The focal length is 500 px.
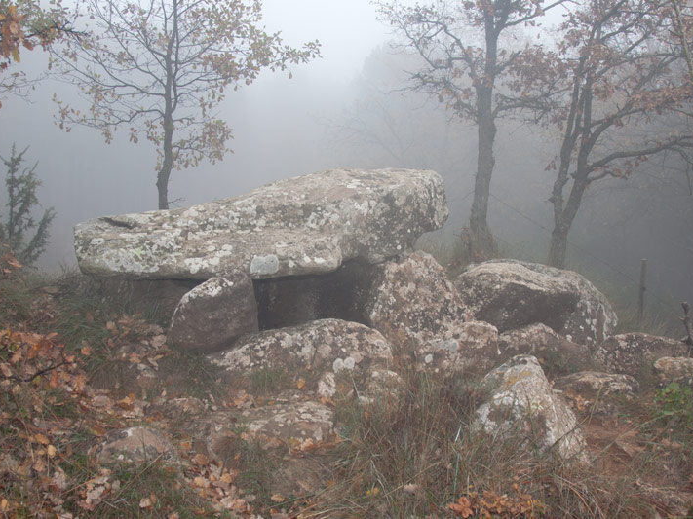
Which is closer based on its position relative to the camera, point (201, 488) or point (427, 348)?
point (201, 488)

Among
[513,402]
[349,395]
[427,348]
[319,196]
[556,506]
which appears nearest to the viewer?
[556,506]

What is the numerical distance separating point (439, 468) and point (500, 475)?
0.38 meters

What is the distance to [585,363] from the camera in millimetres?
5752

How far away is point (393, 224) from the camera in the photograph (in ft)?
21.5

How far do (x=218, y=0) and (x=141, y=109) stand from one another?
2.61 m

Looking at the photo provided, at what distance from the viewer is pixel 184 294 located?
18.1ft

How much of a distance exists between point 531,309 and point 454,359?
2125 millimetres

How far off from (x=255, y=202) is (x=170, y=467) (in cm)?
375

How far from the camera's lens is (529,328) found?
6093mm

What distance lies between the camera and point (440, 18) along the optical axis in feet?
40.8

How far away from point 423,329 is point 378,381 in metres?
2.11

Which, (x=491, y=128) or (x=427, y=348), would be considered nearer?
(x=427, y=348)

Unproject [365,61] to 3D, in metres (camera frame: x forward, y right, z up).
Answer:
(42.60, 1.67, 16.97)

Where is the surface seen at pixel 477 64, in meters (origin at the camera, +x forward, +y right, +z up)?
(12.45, 3.27, 4.88)

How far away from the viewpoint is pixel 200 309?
511cm

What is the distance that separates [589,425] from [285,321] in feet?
11.5

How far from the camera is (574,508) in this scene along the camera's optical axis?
3013 mm

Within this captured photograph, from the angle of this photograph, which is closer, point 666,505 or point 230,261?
point 666,505

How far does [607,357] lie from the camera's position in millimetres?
5949

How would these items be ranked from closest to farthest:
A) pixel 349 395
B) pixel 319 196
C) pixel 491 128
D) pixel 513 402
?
1. pixel 513 402
2. pixel 349 395
3. pixel 319 196
4. pixel 491 128

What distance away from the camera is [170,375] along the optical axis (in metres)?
4.96

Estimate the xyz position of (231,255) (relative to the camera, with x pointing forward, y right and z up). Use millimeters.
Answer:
(5572, -1292, 44)
